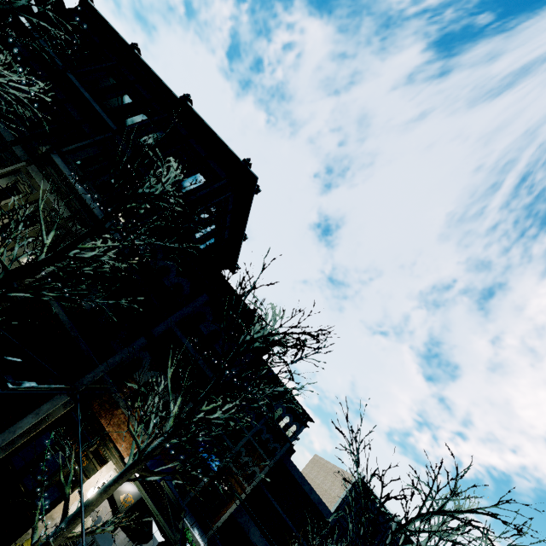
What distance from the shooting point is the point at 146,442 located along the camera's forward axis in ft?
24.0

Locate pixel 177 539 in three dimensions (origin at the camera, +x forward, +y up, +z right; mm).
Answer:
(9188, -8972, -3201)

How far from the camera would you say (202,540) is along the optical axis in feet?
65.3

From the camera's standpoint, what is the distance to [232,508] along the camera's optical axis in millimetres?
22031

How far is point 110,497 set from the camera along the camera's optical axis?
1004cm

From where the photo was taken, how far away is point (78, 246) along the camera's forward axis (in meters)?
7.31

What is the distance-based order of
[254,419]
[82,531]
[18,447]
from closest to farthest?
[82,531]
[18,447]
[254,419]

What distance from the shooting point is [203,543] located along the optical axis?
19344 mm

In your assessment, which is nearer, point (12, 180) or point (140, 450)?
point (140, 450)

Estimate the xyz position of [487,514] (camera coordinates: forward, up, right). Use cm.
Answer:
(554, -489, 436)

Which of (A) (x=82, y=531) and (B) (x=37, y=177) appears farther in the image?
(B) (x=37, y=177)

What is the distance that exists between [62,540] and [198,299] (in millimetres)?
7262

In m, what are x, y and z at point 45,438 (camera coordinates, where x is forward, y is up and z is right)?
(12.59, -7.65, -10.48)

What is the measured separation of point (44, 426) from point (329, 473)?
1381 inches

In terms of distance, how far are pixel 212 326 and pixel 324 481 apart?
109ft

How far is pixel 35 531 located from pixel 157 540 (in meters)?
14.4

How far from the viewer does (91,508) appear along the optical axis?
19.7 ft

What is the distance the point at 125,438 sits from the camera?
9047mm

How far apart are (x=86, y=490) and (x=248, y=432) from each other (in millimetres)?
18204

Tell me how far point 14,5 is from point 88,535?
16721 millimetres

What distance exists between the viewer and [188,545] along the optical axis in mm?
16141

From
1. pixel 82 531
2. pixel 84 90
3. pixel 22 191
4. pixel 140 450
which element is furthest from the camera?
pixel 84 90

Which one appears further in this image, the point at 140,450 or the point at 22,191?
the point at 22,191
